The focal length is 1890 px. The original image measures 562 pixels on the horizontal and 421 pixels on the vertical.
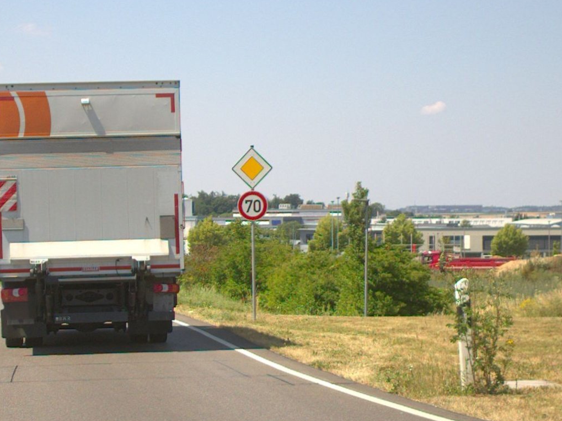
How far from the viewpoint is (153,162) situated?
2457cm

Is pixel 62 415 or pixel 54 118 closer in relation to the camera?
pixel 62 415

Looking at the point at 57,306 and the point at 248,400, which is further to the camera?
the point at 57,306

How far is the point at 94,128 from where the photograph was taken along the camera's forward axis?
964 inches

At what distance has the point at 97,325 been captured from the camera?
89.5ft

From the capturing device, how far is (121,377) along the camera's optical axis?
1960 centimetres

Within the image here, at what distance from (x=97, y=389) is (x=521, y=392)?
401 cm

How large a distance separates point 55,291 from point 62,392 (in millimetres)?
6643

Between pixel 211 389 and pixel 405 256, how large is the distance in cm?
5245

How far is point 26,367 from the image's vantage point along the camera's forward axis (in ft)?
73.8

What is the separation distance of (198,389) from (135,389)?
610 mm

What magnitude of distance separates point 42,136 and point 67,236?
1.32 meters

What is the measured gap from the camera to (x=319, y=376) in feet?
64.4

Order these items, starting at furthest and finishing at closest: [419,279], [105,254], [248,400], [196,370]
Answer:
[419,279] > [105,254] > [196,370] > [248,400]

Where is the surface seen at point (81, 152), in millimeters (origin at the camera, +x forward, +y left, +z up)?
(24488, 2587, 754)

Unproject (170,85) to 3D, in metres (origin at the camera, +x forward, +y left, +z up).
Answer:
(24.66, 1.45, 1.62)

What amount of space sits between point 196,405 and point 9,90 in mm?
9211

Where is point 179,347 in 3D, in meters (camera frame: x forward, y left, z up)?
(25.47, 1.37, -1.85)

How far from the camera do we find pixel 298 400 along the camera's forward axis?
1658cm

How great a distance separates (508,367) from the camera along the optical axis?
20866 millimetres

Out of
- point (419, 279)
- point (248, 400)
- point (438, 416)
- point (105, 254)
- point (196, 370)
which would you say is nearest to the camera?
point (438, 416)

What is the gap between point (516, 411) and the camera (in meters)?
15.3

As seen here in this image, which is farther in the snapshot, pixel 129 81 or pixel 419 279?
pixel 419 279
